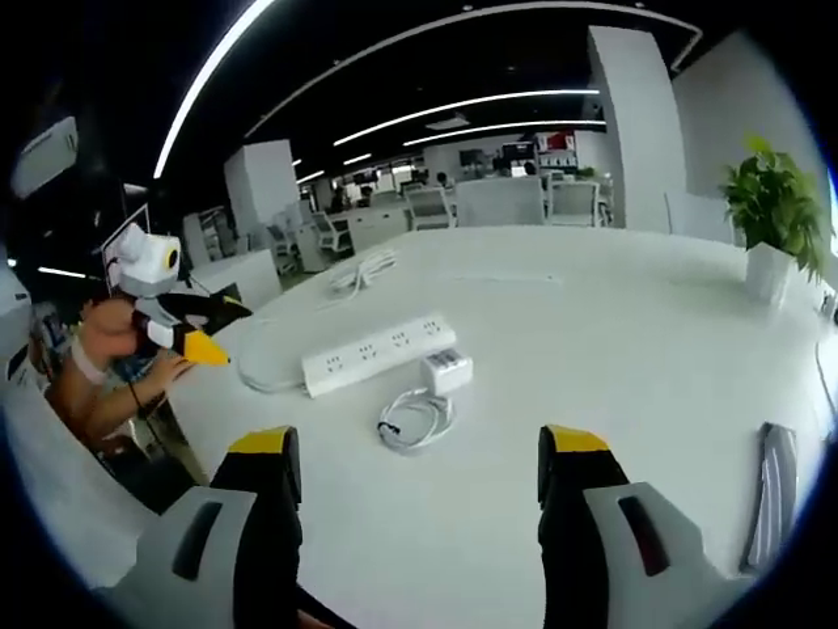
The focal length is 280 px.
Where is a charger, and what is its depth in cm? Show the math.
Location: (447, 371)
Edges: (427, 378), (471, 362)
Size in the image = √((471 - 427)² + (378 - 362)²) = 47 px
Actual size ≈ 5.0 cm
Depth = focal length · actual size / size in the image = 280 · 5.0 / 47 = 29.8 cm
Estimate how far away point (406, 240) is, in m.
1.097
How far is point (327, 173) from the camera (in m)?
5.221
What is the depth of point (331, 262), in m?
3.629
